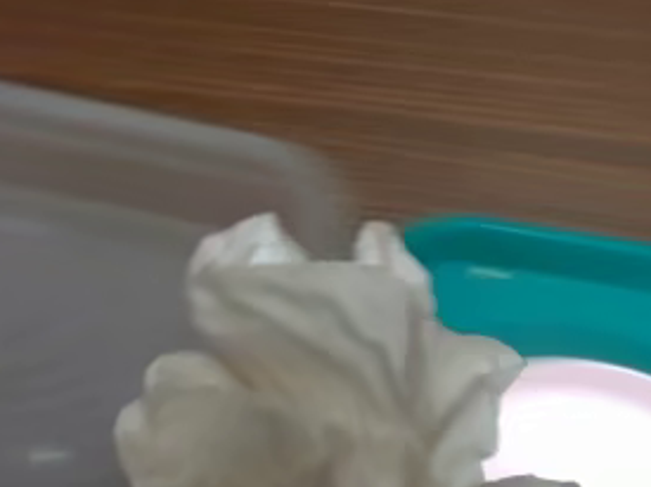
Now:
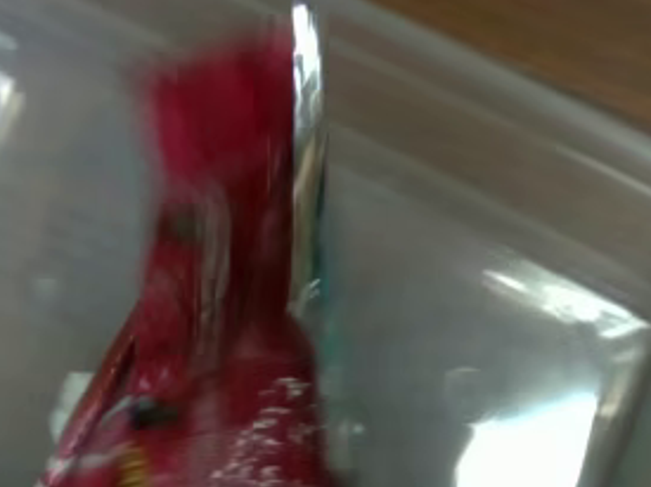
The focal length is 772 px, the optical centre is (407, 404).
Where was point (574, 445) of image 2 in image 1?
hidden
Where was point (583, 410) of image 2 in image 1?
hidden
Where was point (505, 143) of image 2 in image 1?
[135, 150]
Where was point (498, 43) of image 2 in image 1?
[114, 62]
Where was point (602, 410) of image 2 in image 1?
hidden
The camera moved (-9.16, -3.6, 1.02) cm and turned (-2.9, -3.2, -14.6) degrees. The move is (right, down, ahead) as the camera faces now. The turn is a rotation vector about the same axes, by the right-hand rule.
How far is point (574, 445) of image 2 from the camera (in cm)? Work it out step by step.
Same point in image 1: hidden, so can't triangulate
Depth ≈ 27.6 cm
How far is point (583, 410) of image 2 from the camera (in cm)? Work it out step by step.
Same point in image 1: hidden, so can't triangulate
Depth ≈ 27.5 cm
